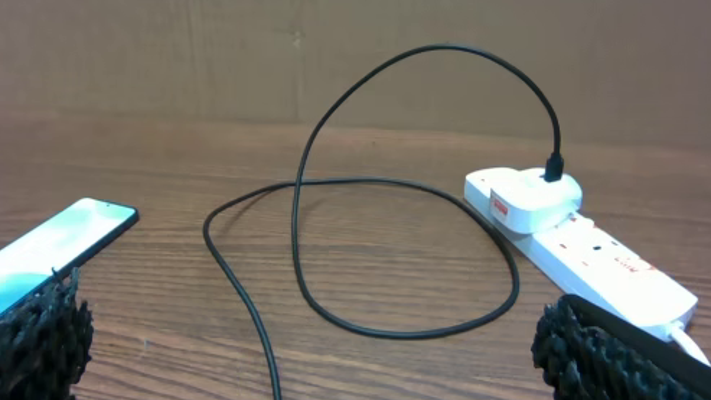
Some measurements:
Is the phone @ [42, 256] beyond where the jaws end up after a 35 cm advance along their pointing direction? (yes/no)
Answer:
No.
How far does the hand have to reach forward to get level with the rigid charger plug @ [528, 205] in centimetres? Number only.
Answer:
24.2
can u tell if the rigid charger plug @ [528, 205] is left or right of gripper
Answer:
right
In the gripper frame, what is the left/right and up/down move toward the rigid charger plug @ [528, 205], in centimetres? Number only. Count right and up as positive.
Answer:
[15.8, -12.3]
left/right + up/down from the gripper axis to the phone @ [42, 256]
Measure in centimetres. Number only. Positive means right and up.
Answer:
[-23.9, -17.6]
